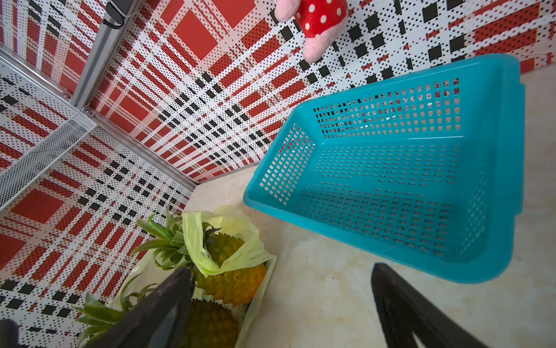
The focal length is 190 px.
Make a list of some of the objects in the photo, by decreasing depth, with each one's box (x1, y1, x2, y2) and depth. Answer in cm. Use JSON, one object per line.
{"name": "pineapple", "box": [132, 208, 267, 306], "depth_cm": 31.9}
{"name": "teal plastic basket", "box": [244, 54, 525, 283], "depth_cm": 31.2}
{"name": "pineapple", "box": [182, 300, 239, 348], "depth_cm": 29.9}
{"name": "pink plush toy", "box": [275, 0, 348, 63], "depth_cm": 26.1}
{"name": "pineapple", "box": [74, 273, 156, 347], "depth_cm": 23.2}

